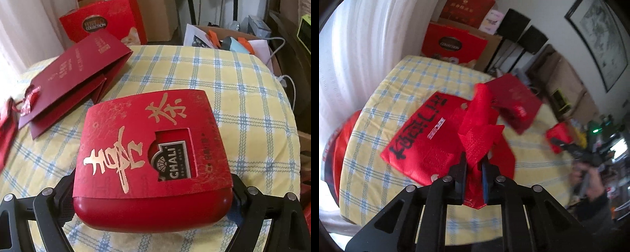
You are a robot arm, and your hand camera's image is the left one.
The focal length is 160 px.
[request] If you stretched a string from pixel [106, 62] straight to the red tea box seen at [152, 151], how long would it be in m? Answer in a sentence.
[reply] Taking depth into account, pixel [106, 62] and the red tea box seen at [152, 151] are 0.126 meters apart.
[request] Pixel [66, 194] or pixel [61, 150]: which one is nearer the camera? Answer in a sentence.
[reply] Of the two, pixel [66, 194] and pixel [61, 150], the one nearest the camera is pixel [66, 194].
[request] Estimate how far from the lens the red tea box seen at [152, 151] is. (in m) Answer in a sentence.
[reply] The distance between the lens and the red tea box seen at [152, 151] is 0.071 meters.
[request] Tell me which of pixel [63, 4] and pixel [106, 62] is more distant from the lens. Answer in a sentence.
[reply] For pixel [63, 4] versus pixel [106, 62], the deeper object is pixel [63, 4].
